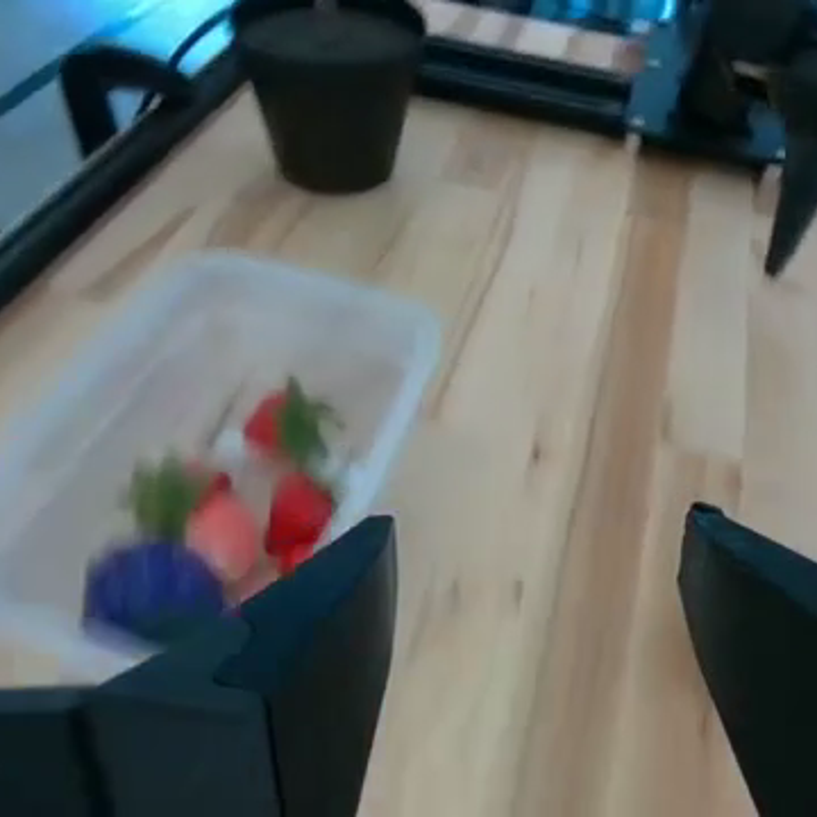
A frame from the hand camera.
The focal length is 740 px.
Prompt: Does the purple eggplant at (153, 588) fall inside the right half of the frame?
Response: no

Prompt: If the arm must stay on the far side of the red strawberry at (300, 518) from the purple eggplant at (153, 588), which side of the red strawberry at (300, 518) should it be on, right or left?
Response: right

